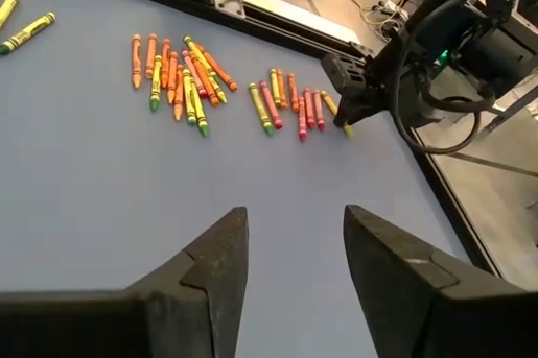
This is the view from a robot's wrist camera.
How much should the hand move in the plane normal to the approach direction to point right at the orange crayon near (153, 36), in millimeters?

left 144 millimeters and up 61 millimeters

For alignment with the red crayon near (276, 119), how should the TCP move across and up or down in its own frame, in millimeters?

right 10 millimeters and down 38 millimeters

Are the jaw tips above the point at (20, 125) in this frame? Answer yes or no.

no

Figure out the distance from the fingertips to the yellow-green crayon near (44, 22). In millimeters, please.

about 379 millimeters

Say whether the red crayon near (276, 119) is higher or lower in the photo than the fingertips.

higher

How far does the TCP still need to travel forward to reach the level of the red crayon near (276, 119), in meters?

about 0.33 meters

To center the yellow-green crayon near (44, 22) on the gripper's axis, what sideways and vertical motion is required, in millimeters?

left 236 millimeters and up 74 millimeters

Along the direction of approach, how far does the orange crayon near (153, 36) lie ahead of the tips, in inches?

about 14 inches

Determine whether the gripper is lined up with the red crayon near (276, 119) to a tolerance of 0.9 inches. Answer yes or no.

no

